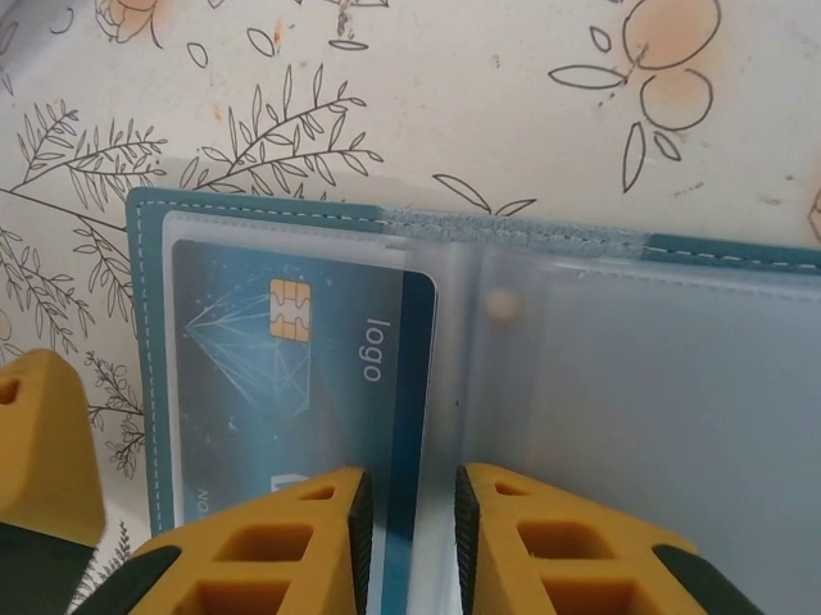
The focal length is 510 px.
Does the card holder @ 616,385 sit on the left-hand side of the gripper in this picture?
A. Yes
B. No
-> B
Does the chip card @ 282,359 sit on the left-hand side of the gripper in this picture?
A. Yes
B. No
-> A
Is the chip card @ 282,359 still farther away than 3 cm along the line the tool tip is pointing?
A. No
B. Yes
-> A
